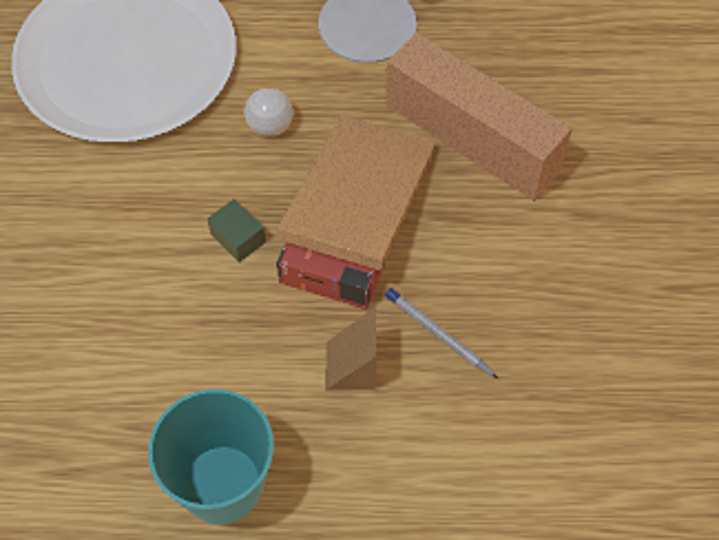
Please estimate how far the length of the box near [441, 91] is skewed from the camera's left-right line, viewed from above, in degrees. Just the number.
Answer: 39
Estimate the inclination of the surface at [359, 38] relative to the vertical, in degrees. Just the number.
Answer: 90
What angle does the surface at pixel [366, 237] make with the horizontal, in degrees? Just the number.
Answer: 16
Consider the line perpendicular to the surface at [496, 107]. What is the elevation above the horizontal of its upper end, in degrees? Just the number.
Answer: 90
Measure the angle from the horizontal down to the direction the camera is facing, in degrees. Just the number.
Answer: 61
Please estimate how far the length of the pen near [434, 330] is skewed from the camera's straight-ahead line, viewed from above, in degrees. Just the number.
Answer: 48
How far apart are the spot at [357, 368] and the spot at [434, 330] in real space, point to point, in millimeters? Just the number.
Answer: 88
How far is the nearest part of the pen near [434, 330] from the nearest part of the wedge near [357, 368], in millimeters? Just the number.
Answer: 36
